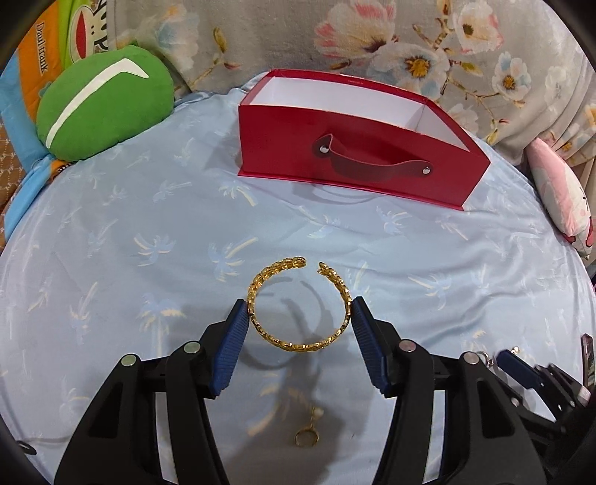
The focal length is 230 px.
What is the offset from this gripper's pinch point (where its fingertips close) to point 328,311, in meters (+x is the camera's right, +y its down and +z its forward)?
(0.023, 0.016, 0.032)

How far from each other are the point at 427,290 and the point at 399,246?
0.053 metres

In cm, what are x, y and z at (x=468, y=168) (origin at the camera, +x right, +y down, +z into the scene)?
(22.0, -9.5, 22.5)

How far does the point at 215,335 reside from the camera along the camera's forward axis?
0.263 ft

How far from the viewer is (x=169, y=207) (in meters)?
0.219

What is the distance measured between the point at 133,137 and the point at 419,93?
0.688 m

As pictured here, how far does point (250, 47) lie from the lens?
0.377m

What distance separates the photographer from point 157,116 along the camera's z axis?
1.250ft

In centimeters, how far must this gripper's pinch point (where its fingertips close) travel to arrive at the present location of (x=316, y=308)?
3.8

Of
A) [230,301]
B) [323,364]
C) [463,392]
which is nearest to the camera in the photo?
[463,392]

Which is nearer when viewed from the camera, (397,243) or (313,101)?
(397,243)

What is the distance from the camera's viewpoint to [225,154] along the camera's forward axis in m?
0.297

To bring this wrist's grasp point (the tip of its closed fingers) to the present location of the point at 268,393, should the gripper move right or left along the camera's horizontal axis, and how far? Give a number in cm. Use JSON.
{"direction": "left", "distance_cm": 1.8}

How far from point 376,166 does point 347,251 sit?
0.091 m

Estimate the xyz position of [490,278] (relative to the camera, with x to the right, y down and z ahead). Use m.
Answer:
(0.226, 0.042, 0.196)

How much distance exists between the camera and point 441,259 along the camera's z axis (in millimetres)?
208

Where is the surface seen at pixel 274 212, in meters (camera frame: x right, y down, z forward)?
(-0.023, -0.030, 0.228)

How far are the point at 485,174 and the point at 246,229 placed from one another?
529 millimetres

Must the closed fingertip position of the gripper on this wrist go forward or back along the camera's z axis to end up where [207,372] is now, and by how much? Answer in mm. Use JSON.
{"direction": "back", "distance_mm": 68}

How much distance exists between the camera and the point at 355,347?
145 millimetres

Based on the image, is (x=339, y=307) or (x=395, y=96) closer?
(x=339, y=307)

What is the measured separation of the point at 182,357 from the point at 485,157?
36.7cm

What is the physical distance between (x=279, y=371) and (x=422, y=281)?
0.147 metres

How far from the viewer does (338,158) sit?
0.697 feet

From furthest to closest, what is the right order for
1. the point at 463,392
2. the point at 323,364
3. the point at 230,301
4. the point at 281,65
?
the point at 281,65 > the point at 230,301 > the point at 323,364 > the point at 463,392

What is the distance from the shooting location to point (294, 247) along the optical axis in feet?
0.656

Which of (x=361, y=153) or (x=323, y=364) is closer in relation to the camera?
(x=323, y=364)
